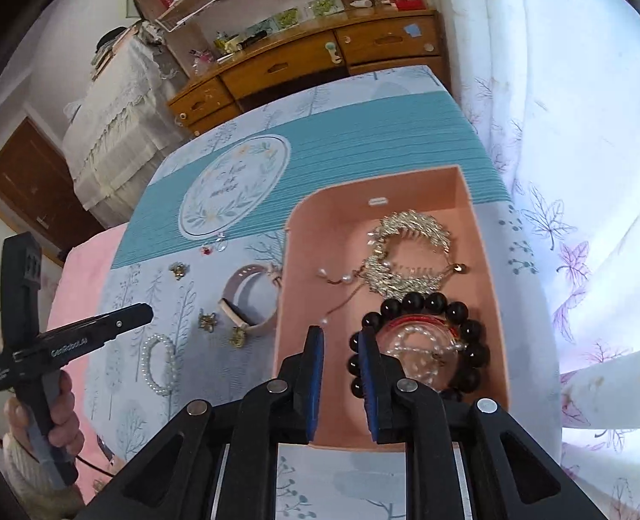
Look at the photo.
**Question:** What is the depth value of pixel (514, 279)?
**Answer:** 15.4 centimetres from the camera.

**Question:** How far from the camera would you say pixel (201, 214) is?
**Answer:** Pixel (201, 214) sits about 35.0 centimetres away.

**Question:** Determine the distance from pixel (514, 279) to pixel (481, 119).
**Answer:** ~58.6 centimetres

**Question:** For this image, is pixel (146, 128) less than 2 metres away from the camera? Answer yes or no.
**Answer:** yes

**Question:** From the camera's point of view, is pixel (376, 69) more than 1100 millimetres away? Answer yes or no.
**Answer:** no

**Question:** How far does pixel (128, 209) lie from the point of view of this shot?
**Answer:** Approximately 153.2 centimetres.

